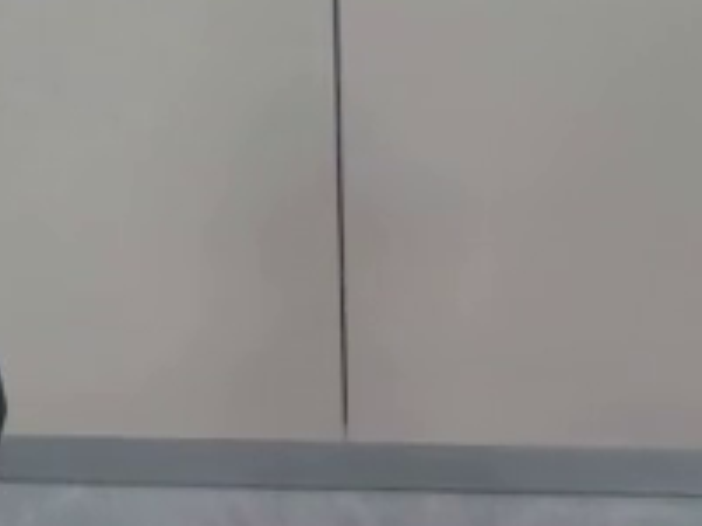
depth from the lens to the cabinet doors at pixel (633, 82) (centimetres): 73
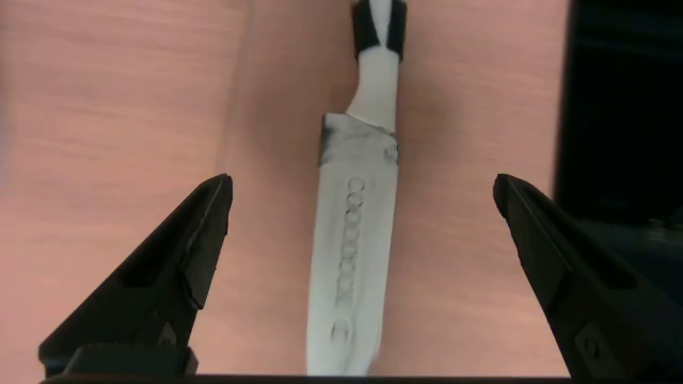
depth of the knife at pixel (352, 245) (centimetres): 21
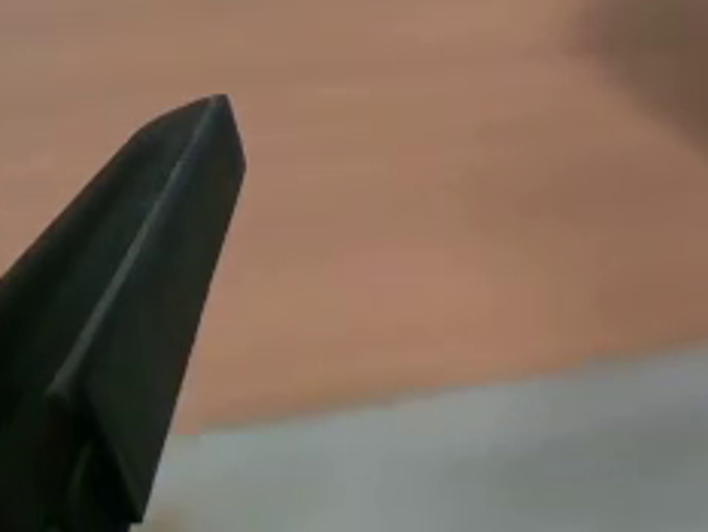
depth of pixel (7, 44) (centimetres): 71
